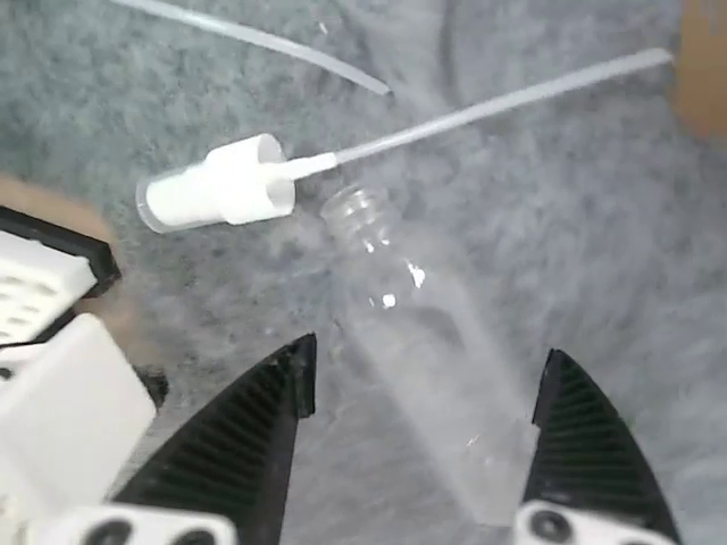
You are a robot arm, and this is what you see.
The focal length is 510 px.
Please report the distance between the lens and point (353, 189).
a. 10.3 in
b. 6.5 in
b. 6.5 in
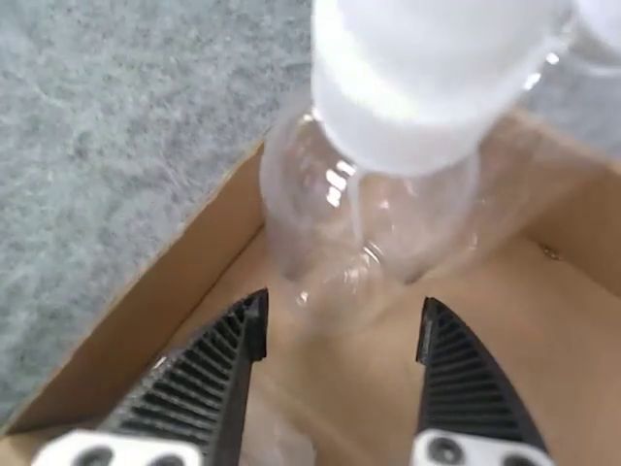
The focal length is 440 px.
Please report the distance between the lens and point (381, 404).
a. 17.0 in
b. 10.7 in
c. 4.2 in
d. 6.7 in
d. 6.7 in
